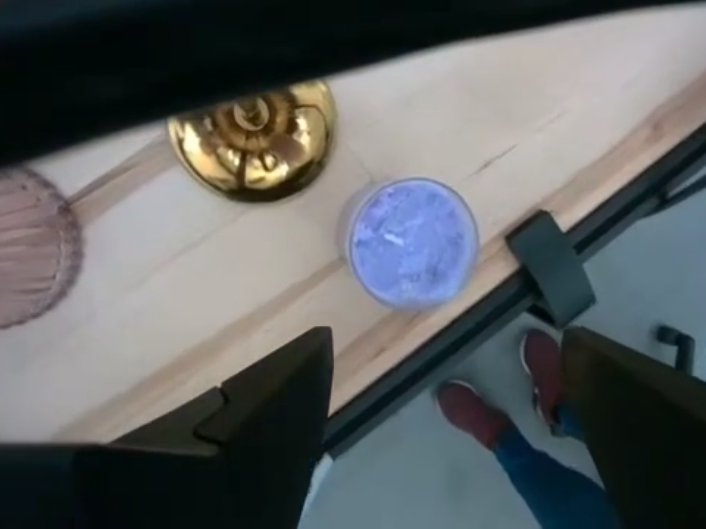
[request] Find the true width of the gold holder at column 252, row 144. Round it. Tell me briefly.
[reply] I'd say 4 cm.
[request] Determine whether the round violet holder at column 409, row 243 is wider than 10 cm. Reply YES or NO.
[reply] NO
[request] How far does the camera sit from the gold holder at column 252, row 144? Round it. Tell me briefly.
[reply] Around 19 cm.
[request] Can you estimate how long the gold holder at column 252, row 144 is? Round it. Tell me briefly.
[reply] My estimate is 6 cm.
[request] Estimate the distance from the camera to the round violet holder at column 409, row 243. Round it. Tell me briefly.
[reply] About 19 cm from the camera.
